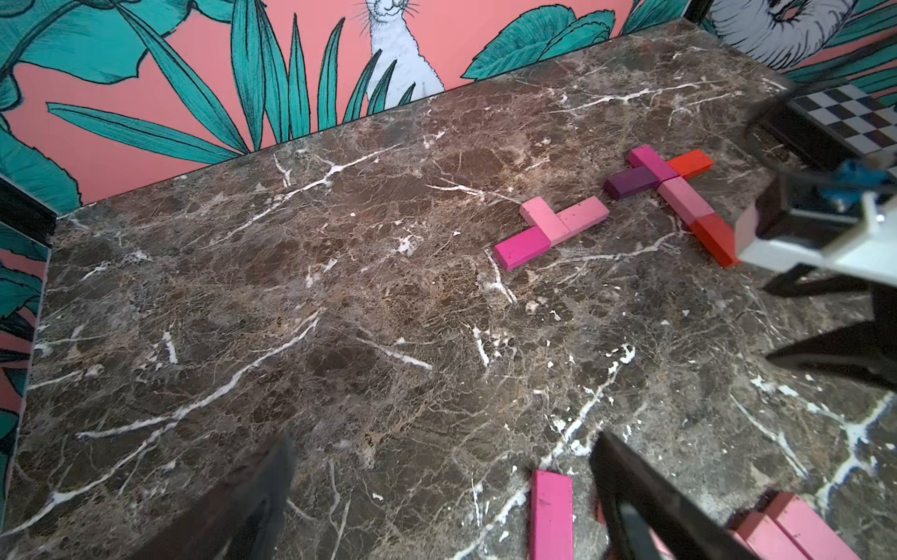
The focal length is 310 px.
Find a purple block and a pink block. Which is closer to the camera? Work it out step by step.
Purple block: at (637, 179), depth ~ 40.9 cm
Pink block: at (552, 486), depth ~ 24.9 cm
Compare the depths: 24.9 < 40.9
Closer to the camera: pink block
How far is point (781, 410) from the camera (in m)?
0.287
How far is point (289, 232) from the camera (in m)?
0.395
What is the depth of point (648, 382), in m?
0.300
